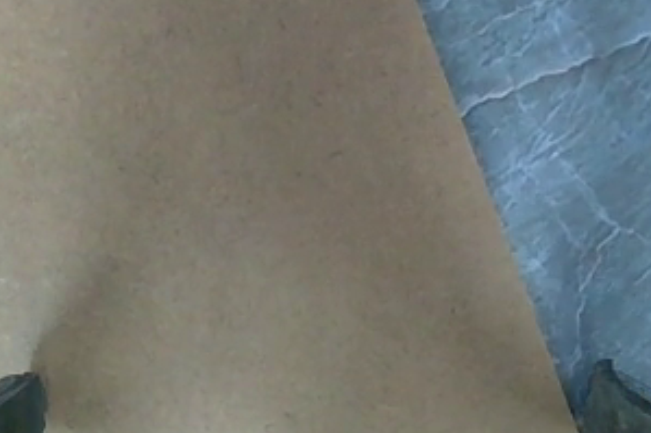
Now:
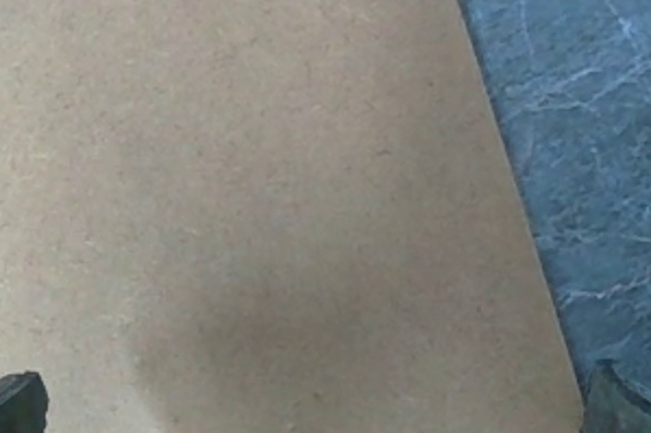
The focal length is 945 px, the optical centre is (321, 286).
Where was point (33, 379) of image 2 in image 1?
on the gripper
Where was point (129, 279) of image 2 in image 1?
out of view
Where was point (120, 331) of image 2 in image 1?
out of view
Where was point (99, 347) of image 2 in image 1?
out of view
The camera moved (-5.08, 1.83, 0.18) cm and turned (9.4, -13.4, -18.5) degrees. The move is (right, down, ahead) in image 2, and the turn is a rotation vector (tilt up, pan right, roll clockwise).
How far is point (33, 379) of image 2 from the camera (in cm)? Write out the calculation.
Match in image 1: it moves with the camera, so can't triangulate
Depth ≈ 14.3 cm
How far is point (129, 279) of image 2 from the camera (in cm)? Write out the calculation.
Match in image 1: out of view, so can't triangulate
Depth ≈ 17.9 cm
